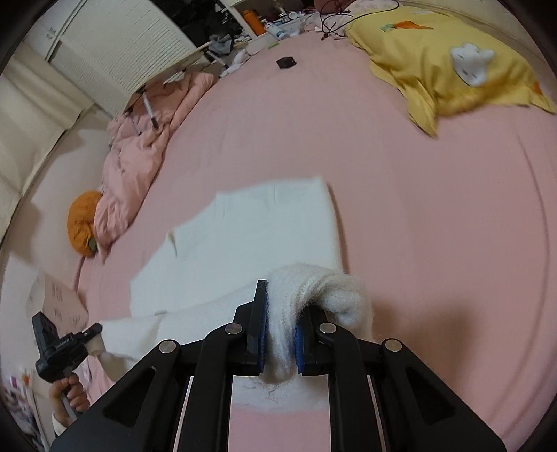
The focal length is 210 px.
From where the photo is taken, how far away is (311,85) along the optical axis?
45.4 cm

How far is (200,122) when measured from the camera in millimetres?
719

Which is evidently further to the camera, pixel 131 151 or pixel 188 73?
pixel 188 73

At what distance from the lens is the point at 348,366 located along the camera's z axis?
0.056 meters

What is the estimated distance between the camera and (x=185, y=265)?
1.229 ft

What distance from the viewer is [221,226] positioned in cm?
36.0

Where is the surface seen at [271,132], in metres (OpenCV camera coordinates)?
(-0.013, -0.219, 0.430)

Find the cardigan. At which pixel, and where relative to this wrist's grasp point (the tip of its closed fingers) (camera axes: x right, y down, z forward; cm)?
(251, 236), offset (-4.0, -3.2, 18.7)

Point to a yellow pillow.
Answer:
(449, 62)

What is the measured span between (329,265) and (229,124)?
0.521 m

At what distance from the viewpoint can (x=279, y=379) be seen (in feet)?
0.266

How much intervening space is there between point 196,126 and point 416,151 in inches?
29.93

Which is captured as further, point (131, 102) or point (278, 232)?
point (131, 102)

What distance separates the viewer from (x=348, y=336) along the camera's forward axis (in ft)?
0.232

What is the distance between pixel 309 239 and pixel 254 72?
0.853 metres

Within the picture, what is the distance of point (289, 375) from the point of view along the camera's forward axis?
0.267ft

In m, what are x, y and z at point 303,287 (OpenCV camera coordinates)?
(0.012, 0.025, 0.096)

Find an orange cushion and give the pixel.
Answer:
[81, 226]

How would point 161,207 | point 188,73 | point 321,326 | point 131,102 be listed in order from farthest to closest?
point 188,73 > point 131,102 > point 161,207 > point 321,326

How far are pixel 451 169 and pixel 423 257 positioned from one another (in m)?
0.133
